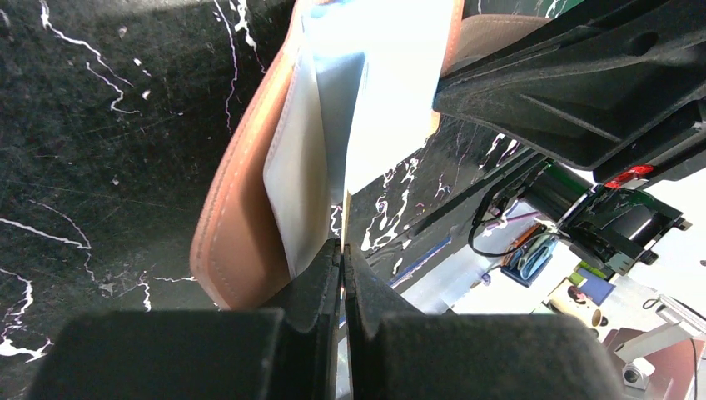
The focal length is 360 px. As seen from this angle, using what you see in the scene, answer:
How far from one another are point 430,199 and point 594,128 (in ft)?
0.481

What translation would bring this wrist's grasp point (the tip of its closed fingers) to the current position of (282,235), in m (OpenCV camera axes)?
(-0.016, -0.008, -0.045)

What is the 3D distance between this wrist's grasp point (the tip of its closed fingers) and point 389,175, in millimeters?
81

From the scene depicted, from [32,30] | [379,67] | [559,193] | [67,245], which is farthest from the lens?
[559,193]

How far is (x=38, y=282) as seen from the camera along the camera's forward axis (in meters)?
0.112

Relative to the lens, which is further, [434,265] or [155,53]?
[434,265]

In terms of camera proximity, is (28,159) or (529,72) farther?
(529,72)

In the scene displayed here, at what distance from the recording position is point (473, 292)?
90.8 cm

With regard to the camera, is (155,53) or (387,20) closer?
(155,53)

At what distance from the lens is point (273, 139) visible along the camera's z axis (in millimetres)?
93

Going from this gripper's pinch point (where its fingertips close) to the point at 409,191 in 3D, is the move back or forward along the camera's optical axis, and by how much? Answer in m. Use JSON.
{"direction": "forward", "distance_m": 0.103}

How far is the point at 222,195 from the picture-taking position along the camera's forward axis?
0.078 meters

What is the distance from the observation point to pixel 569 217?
408 millimetres

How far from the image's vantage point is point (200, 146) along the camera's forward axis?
4.66 inches

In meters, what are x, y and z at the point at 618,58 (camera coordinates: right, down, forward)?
(0.094, -0.050, 0.123)

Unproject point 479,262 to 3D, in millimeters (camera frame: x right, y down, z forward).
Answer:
(249, 111, 673)

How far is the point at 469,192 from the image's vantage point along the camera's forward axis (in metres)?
0.355

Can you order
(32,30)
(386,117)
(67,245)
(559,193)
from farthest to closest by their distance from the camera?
(559,193), (386,117), (67,245), (32,30)

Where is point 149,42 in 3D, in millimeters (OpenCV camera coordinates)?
(-49, -40, 89)

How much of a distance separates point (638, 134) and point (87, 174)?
19.6cm

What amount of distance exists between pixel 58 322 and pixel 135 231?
0.148ft

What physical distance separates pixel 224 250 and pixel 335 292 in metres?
0.032

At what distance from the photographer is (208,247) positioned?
76 millimetres

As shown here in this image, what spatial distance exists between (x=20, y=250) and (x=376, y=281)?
0.335ft

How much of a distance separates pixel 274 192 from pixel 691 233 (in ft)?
1.449

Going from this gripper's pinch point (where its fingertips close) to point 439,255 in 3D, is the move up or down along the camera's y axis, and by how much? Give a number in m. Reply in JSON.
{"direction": "down", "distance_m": 0.043}

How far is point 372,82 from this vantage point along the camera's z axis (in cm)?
13.7
